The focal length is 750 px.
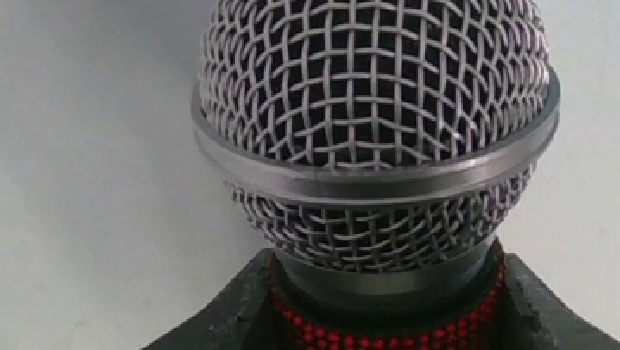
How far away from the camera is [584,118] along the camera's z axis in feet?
0.51

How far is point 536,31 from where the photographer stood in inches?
3.75

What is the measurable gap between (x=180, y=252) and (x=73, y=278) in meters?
0.03

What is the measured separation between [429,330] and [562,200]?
7.4 cm

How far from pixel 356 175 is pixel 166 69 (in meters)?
0.09

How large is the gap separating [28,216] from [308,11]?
12.5 cm

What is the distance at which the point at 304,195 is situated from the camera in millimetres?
88

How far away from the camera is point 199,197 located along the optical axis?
7.12 inches

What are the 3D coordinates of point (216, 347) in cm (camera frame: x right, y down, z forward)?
(-1.2, 2.2, 9.9)

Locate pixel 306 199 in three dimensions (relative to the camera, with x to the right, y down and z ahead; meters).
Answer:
(0.000, 0.003, 0.088)

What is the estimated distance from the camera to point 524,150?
91 millimetres

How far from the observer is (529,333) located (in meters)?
0.10

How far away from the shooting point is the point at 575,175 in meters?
0.16

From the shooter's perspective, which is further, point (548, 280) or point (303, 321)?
point (548, 280)

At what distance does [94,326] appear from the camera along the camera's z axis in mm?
204

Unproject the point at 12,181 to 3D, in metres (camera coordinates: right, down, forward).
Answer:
(-0.070, 0.002, 0.187)

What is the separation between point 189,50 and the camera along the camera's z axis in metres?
0.17

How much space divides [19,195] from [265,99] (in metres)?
0.12
